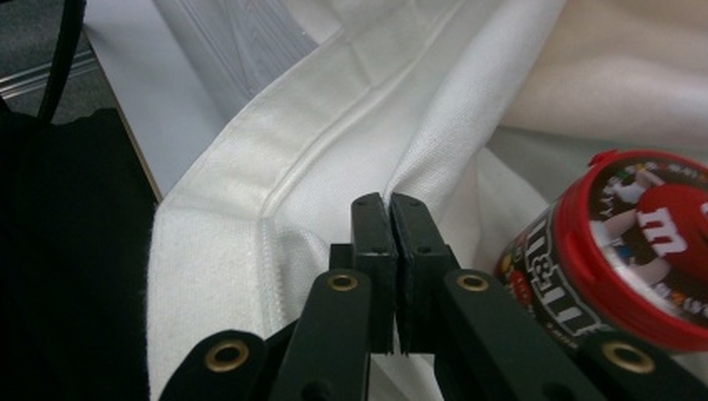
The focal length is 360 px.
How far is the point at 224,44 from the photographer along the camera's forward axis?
250mm

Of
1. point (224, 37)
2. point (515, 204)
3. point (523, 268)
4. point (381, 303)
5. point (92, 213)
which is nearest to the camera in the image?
point (381, 303)

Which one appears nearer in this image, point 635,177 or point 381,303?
point 381,303

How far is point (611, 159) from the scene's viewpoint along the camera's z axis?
0.409 ft

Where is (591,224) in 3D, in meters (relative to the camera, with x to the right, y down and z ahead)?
(0.074, 0.008, 0.111)

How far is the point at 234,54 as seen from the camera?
9.67 inches

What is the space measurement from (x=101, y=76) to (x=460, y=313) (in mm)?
284

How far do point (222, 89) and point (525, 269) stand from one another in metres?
0.199

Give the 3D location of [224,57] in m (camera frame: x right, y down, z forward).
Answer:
(-0.087, -0.096, 0.243)

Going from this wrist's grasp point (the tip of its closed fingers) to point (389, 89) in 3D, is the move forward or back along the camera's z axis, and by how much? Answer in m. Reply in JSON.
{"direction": "forward", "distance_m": 0.072}

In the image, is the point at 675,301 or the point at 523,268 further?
the point at 523,268

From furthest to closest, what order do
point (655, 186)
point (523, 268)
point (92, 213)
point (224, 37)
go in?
point (224, 37)
point (92, 213)
point (523, 268)
point (655, 186)

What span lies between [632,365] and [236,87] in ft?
0.763

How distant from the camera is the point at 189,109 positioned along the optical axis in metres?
0.220

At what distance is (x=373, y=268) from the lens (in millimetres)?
79

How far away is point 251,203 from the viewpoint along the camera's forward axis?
173 millimetres

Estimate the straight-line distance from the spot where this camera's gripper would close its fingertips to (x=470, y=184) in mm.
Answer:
96

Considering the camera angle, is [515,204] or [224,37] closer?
[515,204]

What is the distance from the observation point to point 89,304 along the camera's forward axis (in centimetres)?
20.4

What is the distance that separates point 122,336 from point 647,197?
0.247m

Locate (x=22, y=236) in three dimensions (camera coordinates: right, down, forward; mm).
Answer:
(-202, 22, 220)

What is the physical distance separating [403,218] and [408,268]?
0.017 metres

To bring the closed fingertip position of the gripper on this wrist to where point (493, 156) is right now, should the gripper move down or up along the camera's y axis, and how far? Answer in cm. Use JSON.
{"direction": "up", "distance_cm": 3.2}

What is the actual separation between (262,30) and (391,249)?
0.764ft

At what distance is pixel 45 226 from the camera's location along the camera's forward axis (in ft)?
0.737

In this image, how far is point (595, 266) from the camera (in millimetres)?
108

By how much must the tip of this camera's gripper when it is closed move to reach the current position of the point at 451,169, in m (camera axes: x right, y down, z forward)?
(0.025, -0.017, 0.014)
